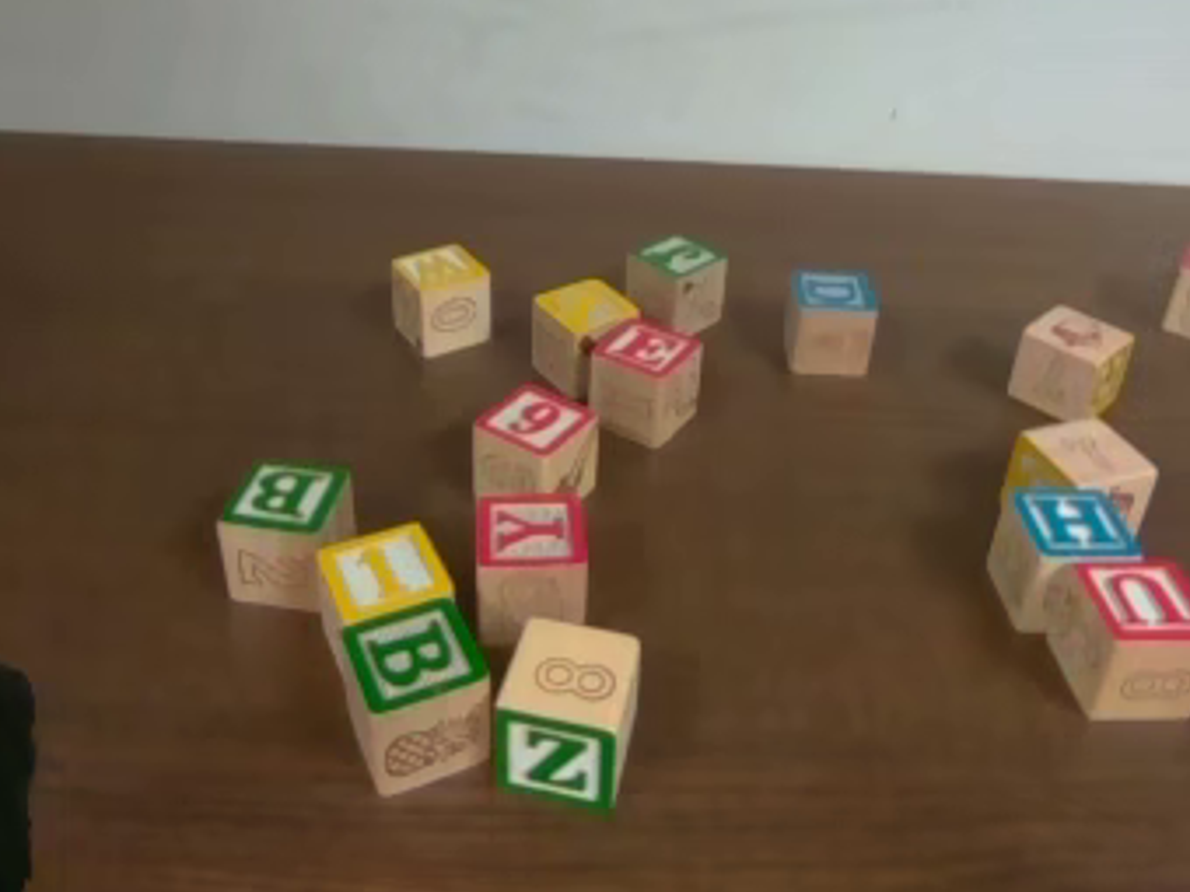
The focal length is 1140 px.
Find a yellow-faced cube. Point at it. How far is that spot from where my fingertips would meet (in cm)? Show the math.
Where the fingertips would meet: at (577, 708), depth ≈ 9.5 cm
Yellow-faced cube: at (442, 285), depth ≈ 43.8 cm
Forward = object depth - fingertip depth = 43.8 - 9.5 = 34.3 cm
Right of the fingertips ≈ -5.5 cm
Down from the fingertips ≈ -4.2 cm
Total distance = √(forward² + right² + down²) = √(34.3² + (-5.5)² + (-4.2)²) = 35.0 cm
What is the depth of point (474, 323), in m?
0.451
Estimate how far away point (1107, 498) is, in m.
0.338
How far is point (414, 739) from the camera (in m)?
0.270
